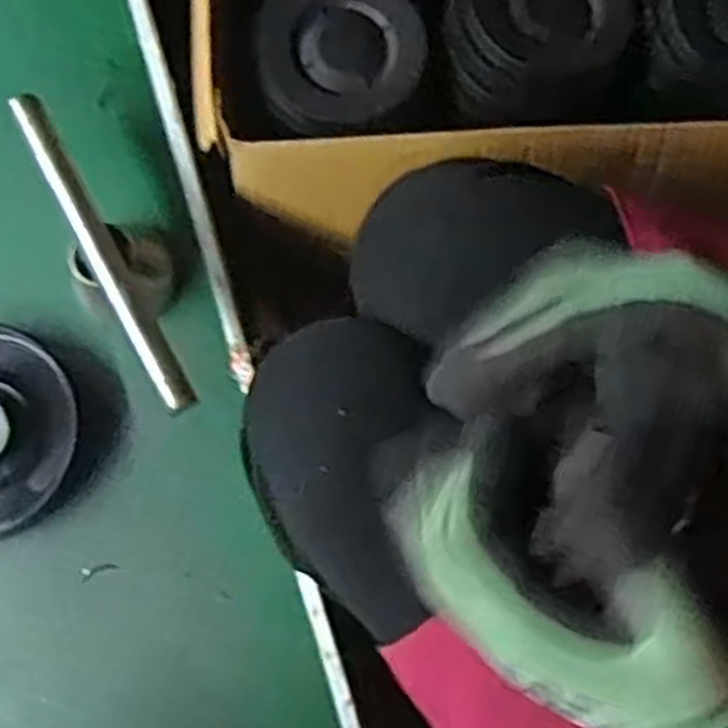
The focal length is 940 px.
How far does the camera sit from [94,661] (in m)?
0.547

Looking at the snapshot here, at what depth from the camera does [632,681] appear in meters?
0.336

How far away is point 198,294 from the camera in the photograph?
56.9 centimetres

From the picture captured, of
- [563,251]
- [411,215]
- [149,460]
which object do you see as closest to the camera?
[563,251]

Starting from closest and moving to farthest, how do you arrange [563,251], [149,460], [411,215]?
1. [563,251]
2. [411,215]
3. [149,460]

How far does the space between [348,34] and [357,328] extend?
0.231 metres

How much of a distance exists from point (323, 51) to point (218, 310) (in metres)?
0.186

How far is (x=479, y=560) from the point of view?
351 millimetres

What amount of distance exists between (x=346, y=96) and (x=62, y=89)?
7.17 inches

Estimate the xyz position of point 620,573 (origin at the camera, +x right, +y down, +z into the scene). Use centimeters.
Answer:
(8.5, 6.9, 31.6)

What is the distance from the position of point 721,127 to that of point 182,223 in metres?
0.344

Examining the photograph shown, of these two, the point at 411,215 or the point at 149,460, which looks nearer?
the point at 411,215

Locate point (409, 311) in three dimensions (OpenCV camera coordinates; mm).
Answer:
(23, -27, 469)

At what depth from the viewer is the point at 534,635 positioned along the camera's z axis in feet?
1.131

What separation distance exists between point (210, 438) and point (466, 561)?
0.780 feet

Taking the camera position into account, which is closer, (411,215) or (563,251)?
(563,251)

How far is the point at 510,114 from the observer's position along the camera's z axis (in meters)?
0.619

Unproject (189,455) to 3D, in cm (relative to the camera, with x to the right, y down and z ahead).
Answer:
(-10.2, 5.2, 55.7)

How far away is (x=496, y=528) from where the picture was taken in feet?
1.155

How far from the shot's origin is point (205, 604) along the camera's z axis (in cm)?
54.9

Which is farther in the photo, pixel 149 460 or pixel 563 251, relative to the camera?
pixel 149 460

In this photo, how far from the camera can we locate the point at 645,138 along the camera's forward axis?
1.894 ft

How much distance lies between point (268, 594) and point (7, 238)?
0.883 feet
